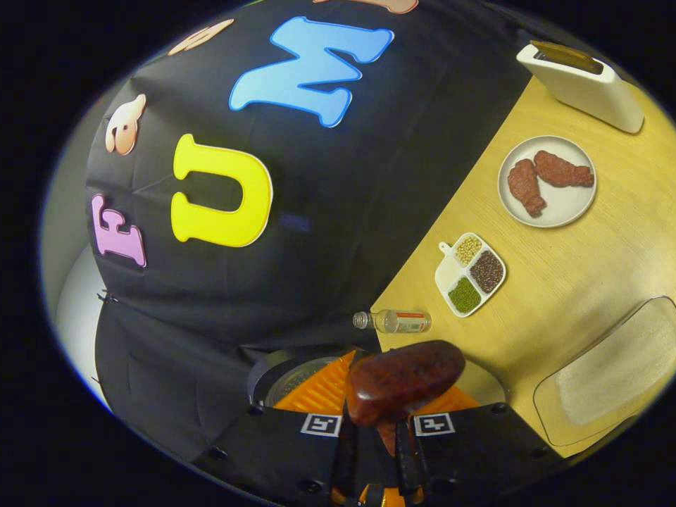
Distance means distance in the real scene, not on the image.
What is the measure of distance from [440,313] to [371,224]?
323 millimetres

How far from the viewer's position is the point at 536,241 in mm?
281

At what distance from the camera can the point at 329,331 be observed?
91.4 centimetres

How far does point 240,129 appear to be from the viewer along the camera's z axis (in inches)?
16.86

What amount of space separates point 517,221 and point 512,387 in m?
0.368

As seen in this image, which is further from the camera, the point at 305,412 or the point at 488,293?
the point at 488,293

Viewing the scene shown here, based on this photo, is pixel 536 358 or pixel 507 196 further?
pixel 507 196

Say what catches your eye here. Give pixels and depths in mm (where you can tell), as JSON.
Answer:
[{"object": "small bottle", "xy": [393, 321], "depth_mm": 483}, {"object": "spoon handle", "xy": [405, 380], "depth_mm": 61}, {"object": "white toaster", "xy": [581, 84]}, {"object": "plate", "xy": [567, 204]}, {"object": "three-part seed dish", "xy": [471, 273], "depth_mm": 416}]

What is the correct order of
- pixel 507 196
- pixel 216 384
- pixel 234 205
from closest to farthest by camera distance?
pixel 507 196 → pixel 234 205 → pixel 216 384

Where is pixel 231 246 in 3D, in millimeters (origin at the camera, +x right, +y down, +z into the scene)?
(-316, -26, 611)

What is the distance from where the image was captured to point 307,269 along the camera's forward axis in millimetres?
694

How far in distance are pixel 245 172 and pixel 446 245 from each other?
53.2cm

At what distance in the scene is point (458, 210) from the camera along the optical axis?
0.500 m

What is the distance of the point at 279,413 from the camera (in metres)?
0.067

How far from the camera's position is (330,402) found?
8.3 cm

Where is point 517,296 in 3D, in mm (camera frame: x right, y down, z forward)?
(319, 88, 305)

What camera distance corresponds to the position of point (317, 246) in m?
0.643

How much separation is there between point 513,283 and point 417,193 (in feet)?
1.159
